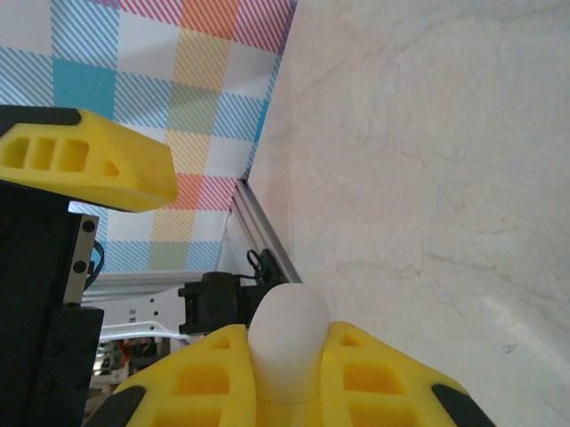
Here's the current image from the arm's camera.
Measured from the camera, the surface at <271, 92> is 674 millimetres away.
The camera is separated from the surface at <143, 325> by 448 millimetres.
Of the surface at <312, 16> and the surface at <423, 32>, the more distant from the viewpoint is the surface at <312, 16>.
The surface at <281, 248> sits 553 millimetres from the camera.
